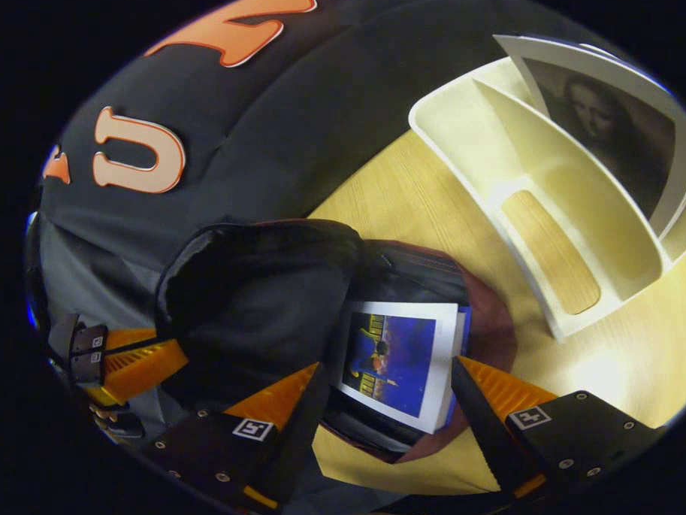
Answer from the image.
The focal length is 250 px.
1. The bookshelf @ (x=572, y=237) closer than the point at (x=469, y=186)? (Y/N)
N
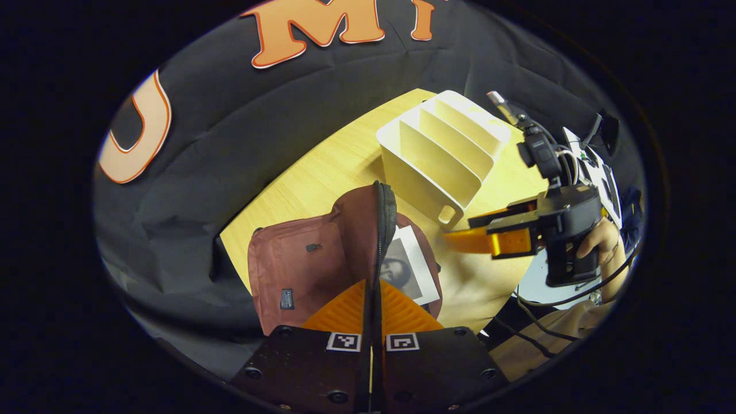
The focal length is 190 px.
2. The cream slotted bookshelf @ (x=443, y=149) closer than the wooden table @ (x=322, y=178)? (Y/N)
Y
